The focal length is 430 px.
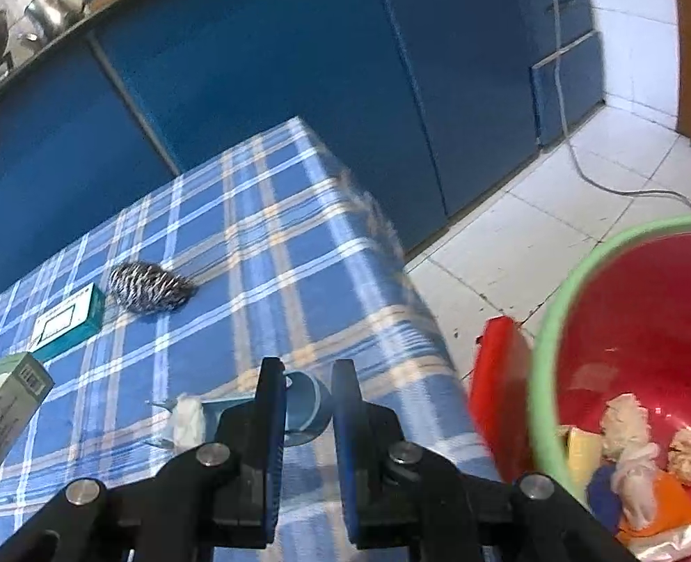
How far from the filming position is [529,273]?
89.3 centimetres

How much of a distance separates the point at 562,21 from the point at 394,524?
1259mm

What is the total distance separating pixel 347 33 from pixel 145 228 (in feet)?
1.594

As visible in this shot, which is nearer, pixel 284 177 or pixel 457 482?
pixel 457 482

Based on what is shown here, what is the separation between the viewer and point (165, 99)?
55.7 centimetres

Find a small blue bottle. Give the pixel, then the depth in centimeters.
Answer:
(304, 407), 13.6 centimeters

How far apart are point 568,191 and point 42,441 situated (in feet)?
3.821

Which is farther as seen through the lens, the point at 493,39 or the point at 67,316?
the point at 493,39

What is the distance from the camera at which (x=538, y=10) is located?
83.8cm

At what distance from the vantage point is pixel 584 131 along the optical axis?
1.118 metres

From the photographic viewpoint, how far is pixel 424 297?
95.7cm

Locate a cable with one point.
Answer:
(628, 192)

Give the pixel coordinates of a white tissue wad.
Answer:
[187, 420]

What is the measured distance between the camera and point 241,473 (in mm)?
75

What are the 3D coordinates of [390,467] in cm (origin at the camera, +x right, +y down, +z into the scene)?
(0.9, 3.5, 7.6)

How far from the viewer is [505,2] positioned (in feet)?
2.554

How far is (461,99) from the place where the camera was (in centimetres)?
85.6

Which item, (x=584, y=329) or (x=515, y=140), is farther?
(x=515, y=140)

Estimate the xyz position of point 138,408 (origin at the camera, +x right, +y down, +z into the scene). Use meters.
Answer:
(-0.139, 0.088, 0.257)

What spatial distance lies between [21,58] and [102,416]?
100.3 cm
